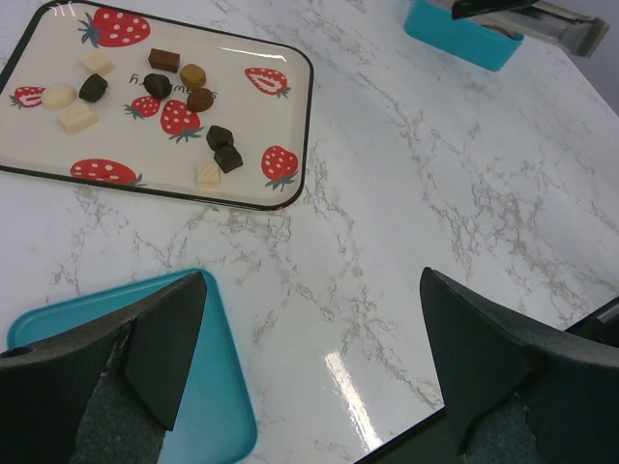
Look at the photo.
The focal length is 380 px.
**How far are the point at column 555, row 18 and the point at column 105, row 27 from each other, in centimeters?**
About 51.5 centimeters, straight-line.

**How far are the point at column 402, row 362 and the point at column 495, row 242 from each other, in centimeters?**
About 21.2 centimeters, straight-line.

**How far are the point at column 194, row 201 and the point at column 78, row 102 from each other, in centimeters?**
About 18.6 centimeters, straight-line.

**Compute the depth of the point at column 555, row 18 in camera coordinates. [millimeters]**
Its depth is about 305 millimeters.

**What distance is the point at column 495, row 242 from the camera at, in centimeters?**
About 49.6 centimeters from the camera.

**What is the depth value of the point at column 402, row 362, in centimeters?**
I'd say 40.6 centimeters.

